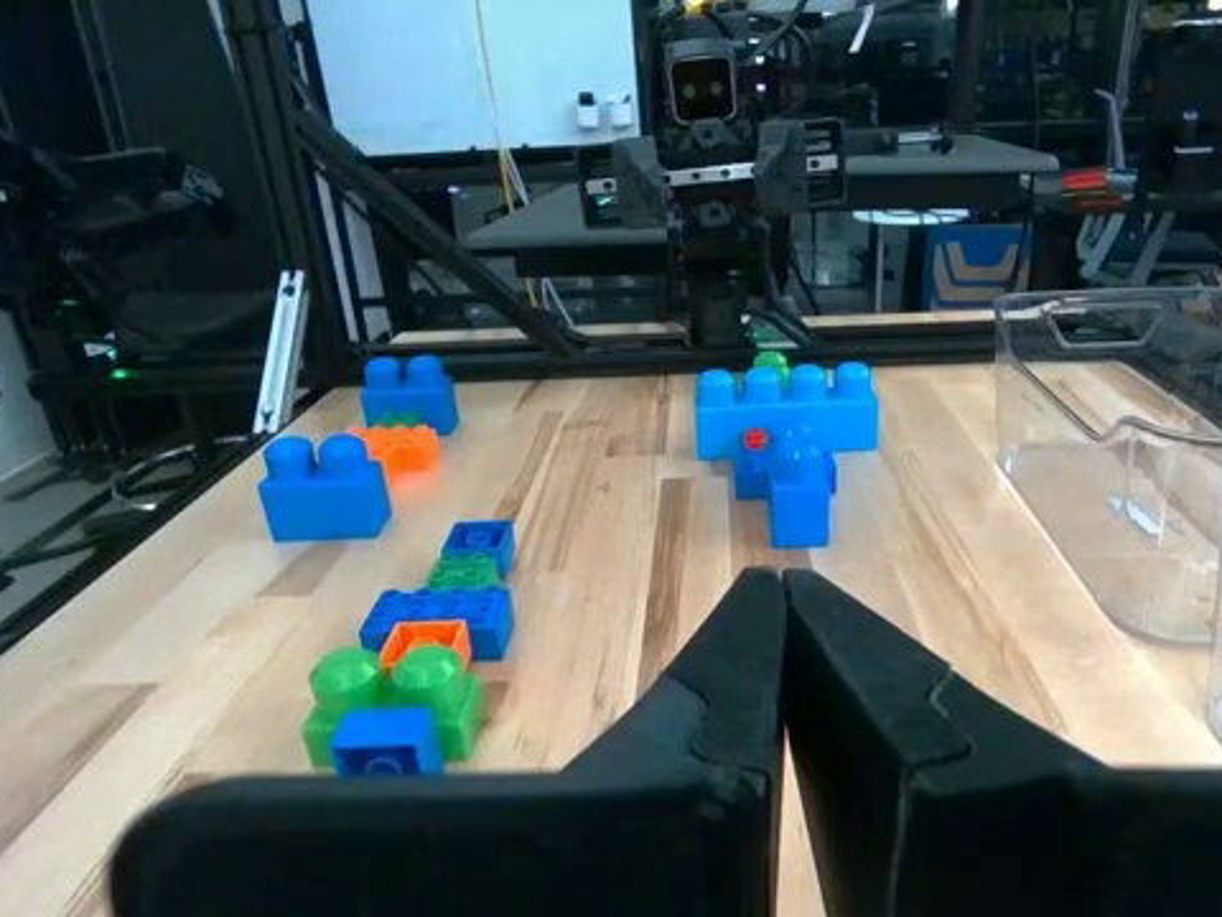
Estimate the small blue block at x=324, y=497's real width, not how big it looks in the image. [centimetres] To fit around the small blue block at x=324, y=497, the fingers should spread 7.0 centimeters.
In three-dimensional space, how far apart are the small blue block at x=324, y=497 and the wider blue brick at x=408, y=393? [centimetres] The actual distance between the small blue block at x=324, y=497 and the wider blue brick at x=408, y=393 is close to 16.7 centimeters.
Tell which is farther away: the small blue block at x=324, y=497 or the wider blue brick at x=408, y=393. Between the small blue block at x=324, y=497 and the wider blue brick at x=408, y=393, the more distant from the lens is the wider blue brick.
